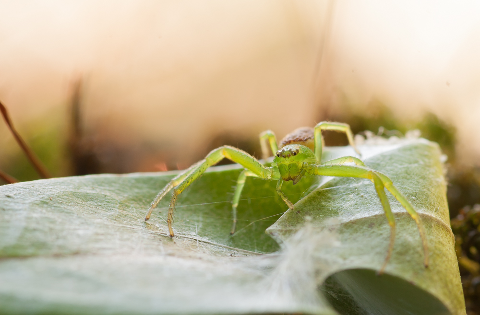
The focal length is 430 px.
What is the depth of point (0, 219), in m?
0.017
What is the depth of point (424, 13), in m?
0.034
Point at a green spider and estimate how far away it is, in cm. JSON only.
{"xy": [294, 169], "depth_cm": 2.6}
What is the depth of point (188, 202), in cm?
2.6
